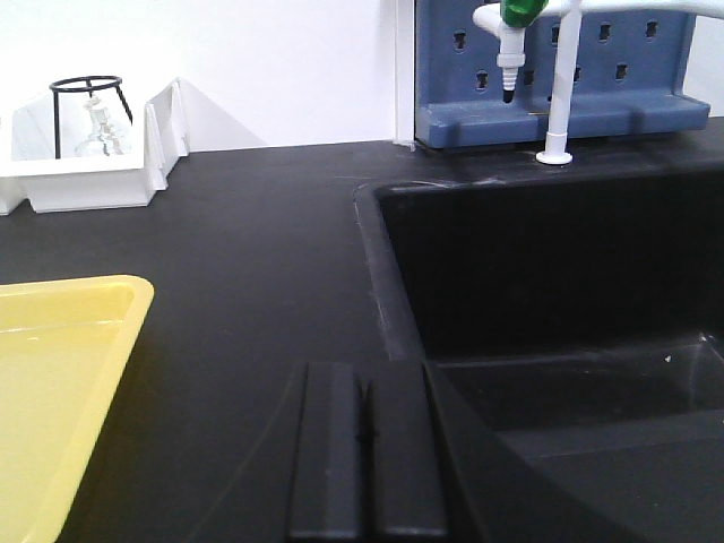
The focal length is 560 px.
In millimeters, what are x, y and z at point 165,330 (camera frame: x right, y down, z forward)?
(-142, 58, 409)

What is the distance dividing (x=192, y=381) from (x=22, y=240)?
326mm

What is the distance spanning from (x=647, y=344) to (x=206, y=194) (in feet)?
1.97

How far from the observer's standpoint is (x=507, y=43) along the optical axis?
0.53 m

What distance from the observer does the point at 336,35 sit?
2.567ft

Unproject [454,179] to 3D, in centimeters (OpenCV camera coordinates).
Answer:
(11.2, -8.6, 66.2)

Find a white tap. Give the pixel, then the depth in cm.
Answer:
(563, 79), 67.2 cm

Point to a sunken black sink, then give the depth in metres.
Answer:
[543,272], 0.722 metres

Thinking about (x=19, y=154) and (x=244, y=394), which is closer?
(x=244, y=394)

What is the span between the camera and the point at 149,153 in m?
0.66

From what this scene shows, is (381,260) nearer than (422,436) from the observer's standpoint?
No

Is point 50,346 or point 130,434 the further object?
point 50,346

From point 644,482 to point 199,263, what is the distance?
37.6 cm

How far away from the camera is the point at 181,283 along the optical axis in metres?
0.47

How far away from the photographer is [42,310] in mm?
423

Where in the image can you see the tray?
[68, 296]

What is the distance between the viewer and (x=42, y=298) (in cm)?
42.1

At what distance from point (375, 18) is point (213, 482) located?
0.66 m

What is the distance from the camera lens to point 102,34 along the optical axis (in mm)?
754

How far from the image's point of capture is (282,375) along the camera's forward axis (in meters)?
0.36
